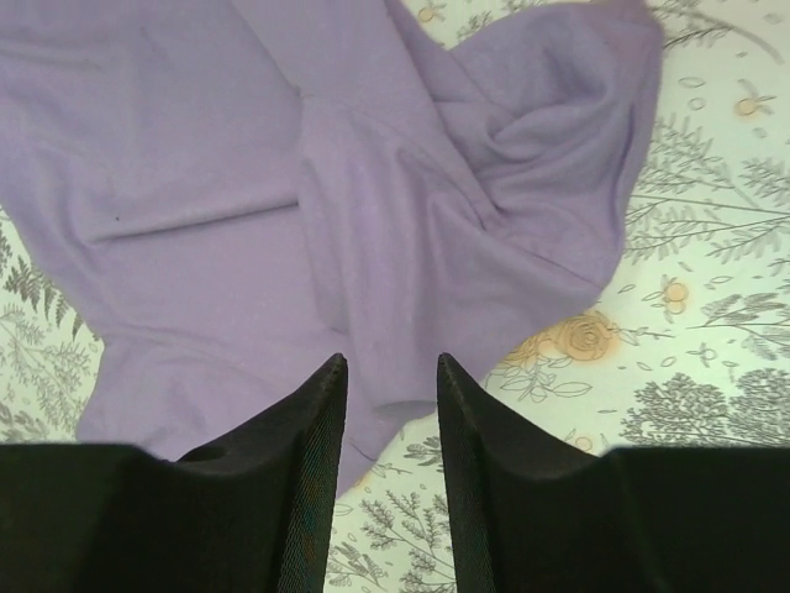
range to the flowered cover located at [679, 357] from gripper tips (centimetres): 18.9
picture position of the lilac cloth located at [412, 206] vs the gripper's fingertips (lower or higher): higher
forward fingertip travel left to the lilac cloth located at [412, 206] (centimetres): 12.4
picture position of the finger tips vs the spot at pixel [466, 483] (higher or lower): higher
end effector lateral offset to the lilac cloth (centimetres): 1.0 right
